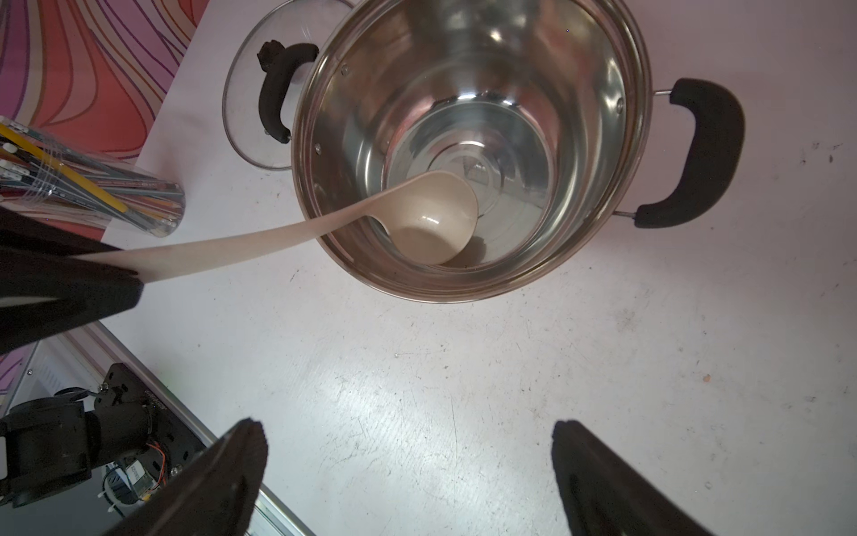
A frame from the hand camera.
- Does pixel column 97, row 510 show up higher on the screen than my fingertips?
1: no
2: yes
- 1
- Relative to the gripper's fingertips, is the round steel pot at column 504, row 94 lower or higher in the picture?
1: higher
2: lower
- 1
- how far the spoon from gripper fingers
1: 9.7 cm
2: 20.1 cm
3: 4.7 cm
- 2
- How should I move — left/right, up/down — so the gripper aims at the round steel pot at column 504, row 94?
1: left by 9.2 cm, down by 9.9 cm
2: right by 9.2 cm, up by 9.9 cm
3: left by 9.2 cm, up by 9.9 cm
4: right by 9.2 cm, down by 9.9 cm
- 2
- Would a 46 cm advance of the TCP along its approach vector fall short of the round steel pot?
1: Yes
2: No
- 2
